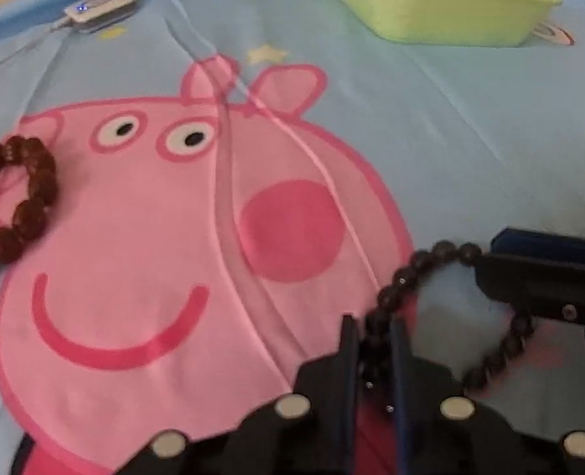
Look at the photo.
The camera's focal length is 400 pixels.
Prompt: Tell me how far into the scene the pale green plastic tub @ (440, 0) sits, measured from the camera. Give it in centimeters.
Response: 21.5 centimeters

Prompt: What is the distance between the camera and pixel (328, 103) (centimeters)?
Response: 20.4 centimeters

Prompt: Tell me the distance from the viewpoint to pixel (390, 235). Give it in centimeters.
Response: 15.1 centimeters

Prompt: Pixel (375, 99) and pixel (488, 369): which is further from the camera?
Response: pixel (375, 99)

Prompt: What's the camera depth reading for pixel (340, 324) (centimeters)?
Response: 13.0 centimeters

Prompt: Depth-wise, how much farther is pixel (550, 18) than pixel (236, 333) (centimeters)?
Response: 20.0 centimeters

